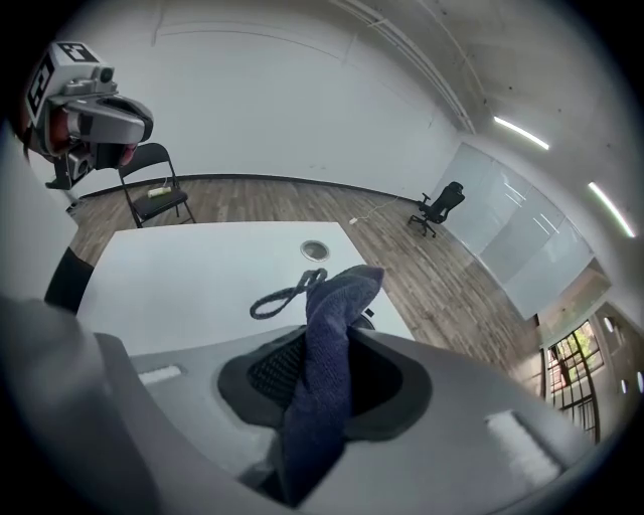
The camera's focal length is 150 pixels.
> Say the depth of point (232, 187).
6.3 ft.
> I want to know how far point (375, 126) is from the camera.
7.1 ft.
> Between point (265, 146) and point (343, 247), how far is it?
8.1 ft.
> does point (265, 146) exceed 3 ft in distance from the camera
Write 1 for yes and 0 for no.
1
> Depth ordering question: point (343, 247) in front of point (311, 132) relative to the camera? Write 1 for yes and 0 for no.
1
> Work out how far point (192, 208) is from the camera's viewpoint.
4.7 ft.
> Point (339, 160) is how far from the camera?
8.2 ft.
